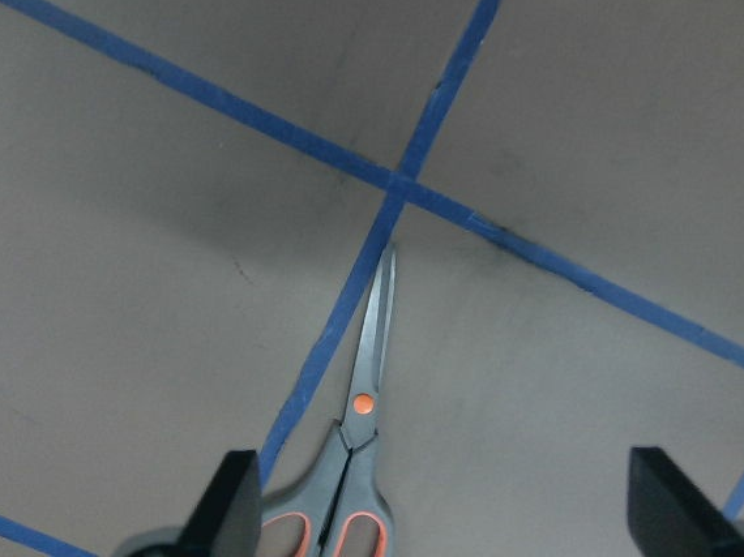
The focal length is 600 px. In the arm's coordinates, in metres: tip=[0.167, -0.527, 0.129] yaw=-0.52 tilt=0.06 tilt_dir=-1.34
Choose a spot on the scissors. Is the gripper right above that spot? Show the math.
Scissors: at (338, 492)
Where the gripper would land: (406, 320)
Offset right in the image ≈ -0.035 m
Offset up in the image ≈ -0.088 m
Image right, in the arm's axes = (cos(yaw), sin(yaw)) = (cos(-0.52), sin(-0.52)) = (0.868, -0.497)
Image up, in the arm's axes = (-sin(yaw), cos(yaw)) = (0.497, 0.868)
Move = offset right × image right + offset up × image up = -0.035 × (0.868, -0.497) + (-0.088) × (0.497, 0.868) = (-0.074, -0.059) m
Target = tip + move = (0.167, -0.527) + (-0.074, -0.059) = (0.093, -0.586) m
Length of the move = √((-0.074)² + (-0.059)²) = 0.095 m
Lined up (within 0.02 m)? 0.095 ≥ 0.02, so no
